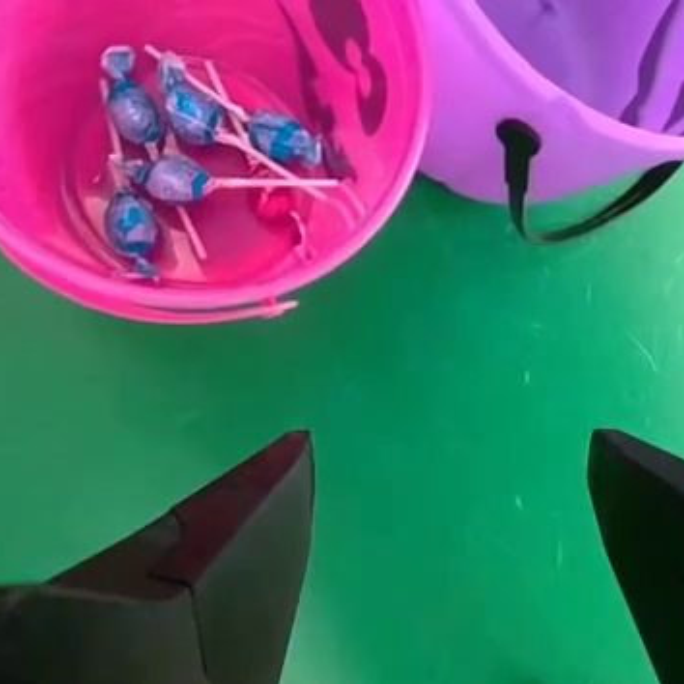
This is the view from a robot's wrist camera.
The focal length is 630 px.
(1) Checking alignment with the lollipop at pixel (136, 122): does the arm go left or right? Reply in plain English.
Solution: That's left.
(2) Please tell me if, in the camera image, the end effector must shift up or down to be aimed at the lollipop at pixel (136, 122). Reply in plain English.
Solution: Up from the camera's view.
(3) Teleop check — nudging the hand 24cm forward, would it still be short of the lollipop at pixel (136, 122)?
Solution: No.
